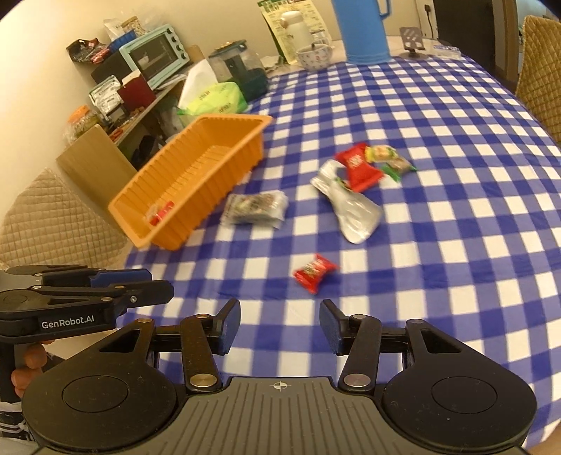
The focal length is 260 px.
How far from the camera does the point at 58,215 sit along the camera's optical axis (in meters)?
0.743

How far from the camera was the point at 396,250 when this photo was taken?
0.253 m

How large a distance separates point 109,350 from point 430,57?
0.849 meters

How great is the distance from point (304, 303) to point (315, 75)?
1.978ft

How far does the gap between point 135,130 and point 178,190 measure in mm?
1088

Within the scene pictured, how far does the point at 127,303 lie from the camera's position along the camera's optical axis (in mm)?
158

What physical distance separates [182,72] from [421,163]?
134.7cm

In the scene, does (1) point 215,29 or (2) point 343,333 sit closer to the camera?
(2) point 343,333

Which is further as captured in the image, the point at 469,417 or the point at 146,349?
the point at 146,349

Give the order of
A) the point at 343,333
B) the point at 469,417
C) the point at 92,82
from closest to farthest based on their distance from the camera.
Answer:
1. the point at 469,417
2. the point at 343,333
3. the point at 92,82

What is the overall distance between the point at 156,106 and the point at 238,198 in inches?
48.00

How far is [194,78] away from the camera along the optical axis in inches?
19.43

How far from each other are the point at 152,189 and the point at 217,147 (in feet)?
0.510

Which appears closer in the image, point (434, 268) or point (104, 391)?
point (104, 391)

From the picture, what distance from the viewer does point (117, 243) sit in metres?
0.998

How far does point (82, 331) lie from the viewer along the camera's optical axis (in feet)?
0.370

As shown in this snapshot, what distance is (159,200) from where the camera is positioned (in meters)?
0.469

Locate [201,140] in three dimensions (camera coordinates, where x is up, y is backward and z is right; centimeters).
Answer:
(20.9, -49.5, -15.9)

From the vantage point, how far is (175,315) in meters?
0.300

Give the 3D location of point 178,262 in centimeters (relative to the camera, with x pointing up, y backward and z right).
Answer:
(-2.9, -35.2, -14.2)

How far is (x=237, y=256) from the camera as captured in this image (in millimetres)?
321

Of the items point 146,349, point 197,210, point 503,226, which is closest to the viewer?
point 146,349

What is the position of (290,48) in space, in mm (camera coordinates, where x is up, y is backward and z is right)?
(632, -682, 37)
